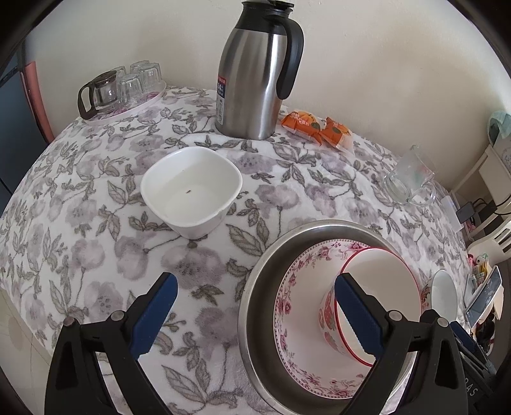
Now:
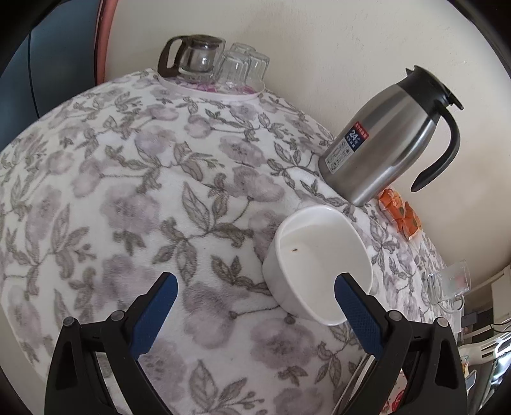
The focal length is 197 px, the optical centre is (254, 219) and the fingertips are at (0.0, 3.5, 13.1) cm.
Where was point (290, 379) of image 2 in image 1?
[204, 298]
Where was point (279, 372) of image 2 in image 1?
[193, 292]
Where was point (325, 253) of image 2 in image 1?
[209, 182]
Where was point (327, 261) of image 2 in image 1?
[213, 187]
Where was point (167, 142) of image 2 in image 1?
[94, 162]
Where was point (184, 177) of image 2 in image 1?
[107, 178]
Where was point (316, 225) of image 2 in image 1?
[191, 166]
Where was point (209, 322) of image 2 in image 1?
[131, 261]
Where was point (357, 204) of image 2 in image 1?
[262, 138]
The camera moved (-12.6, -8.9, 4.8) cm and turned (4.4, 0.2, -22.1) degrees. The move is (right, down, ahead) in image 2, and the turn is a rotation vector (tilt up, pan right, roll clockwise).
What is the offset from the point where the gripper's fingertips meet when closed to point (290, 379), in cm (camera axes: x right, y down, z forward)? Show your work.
Same point in image 1: (204, 298)
Lens distortion: too large to triangulate
Depth by eye: about 15.1 cm
Right of the camera: about 3.7 cm
Down from the camera: about 16.6 cm
Offset = (right, down, depth) - fingertips = (3.7, 16.6, 15.1) - (0.0, 3.5, 13.1) = (3.7, 13.1, 2.0) cm
Between the fingers? no
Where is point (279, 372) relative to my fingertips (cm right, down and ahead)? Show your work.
Same point in image 1: (193, 292)
Lens distortion: too large to triangulate
Depth by eye: about 15.3 cm
Right of the camera: about 2.6 cm
Down from the camera: about 15.5 cm
Offset = (right, down, depth) - fingertips = (2.6, 15.5, 15.3) - (0.0, 3.5, 13.1) = (2.6, 12.0, 2.2) cm
Between the fingers? no
